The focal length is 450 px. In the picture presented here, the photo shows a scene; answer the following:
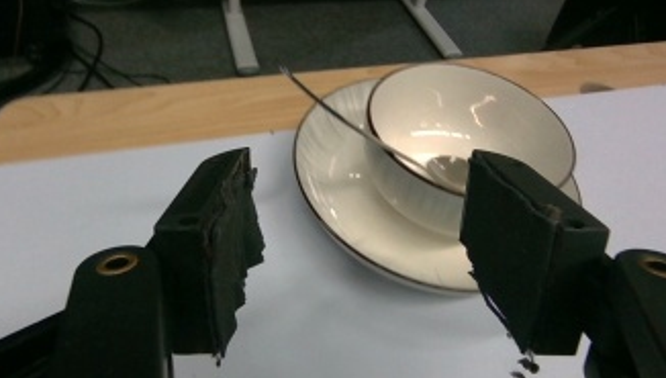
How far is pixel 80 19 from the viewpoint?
1491 millimetres

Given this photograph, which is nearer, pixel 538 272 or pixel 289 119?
pixel 538 272

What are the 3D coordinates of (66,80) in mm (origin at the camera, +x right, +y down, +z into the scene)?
(-795, -322, 1277)

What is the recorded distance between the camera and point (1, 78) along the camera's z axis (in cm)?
123.4

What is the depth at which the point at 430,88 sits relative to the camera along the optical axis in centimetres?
28.3

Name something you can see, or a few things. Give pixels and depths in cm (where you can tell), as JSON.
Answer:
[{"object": "spoon", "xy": [446, 170]}, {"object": "white bowl", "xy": [468, 133], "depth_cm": 28.9}]

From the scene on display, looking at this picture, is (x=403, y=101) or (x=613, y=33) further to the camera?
(x=613, y=33)

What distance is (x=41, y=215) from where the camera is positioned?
0.26 meters

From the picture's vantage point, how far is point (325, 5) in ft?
5.77

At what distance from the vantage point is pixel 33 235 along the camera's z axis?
0.811ft

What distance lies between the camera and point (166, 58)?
1.41m

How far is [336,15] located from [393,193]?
162.1 cm

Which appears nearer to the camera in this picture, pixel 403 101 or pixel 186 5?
pixel 403 101

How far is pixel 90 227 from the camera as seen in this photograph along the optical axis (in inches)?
10.05

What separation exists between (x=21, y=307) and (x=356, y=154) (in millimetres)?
212

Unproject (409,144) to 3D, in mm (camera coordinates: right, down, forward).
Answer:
(49, -29, 289)

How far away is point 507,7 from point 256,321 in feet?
6.81

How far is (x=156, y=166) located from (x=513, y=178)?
25.5cm
